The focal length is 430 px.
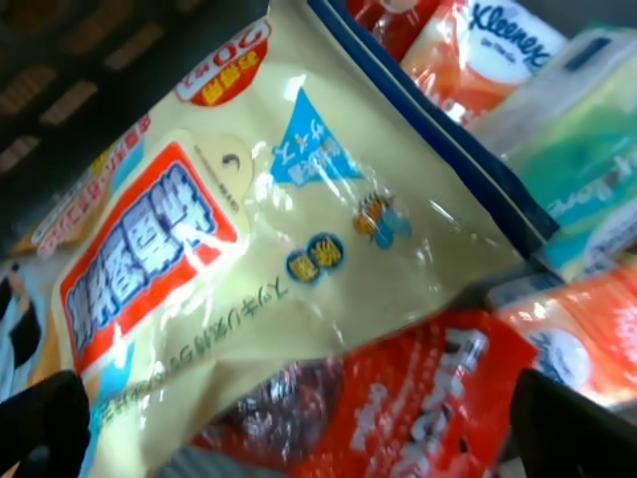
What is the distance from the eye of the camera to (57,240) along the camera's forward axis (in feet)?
0.56

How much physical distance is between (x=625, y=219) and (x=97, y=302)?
18.3 cm

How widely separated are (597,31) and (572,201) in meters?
0.05

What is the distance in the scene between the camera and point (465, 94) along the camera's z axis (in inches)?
5.90

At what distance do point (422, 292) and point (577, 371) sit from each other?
8.4cm

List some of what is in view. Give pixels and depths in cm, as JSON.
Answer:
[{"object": "yellow pouch", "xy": [272, 239], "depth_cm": 13.0}]

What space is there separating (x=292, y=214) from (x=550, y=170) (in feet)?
0.26

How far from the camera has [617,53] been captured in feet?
0.42

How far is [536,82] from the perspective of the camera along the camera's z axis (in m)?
0.14

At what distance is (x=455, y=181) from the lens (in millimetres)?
122

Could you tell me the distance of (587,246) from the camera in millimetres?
149

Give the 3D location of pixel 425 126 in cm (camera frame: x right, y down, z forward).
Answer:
(3.0, -3.1, 12.2)

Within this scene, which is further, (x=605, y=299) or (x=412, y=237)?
(x=605, y=299)

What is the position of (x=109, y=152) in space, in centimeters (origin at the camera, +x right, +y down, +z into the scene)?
(-8.0, -3.3, 16.0)

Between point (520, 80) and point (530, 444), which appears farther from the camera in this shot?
point (520, 80)

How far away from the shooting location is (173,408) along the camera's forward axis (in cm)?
13.1

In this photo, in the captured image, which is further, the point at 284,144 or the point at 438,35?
the point at 438,35

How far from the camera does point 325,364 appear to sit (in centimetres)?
16.7
